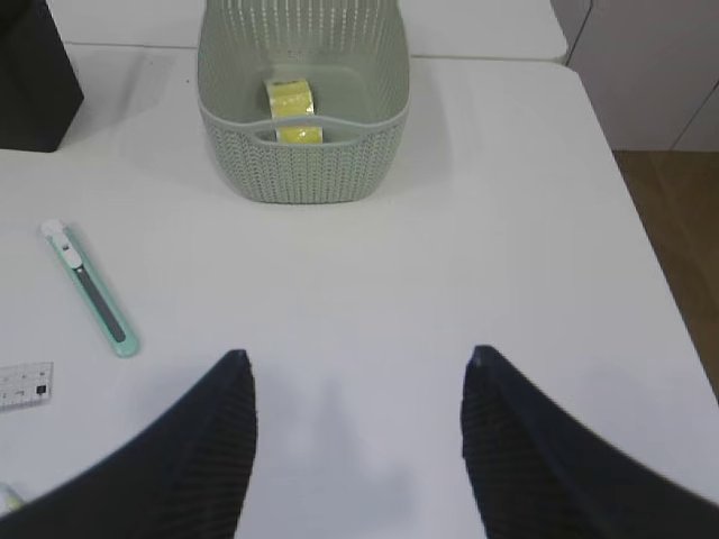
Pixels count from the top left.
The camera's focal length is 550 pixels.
Please say distance from gripper finger tip until the teal-green utility knife. Use a full sentence.
Answer: The gap between the jaw tips and the teal-green utility knife is about 288 mm.
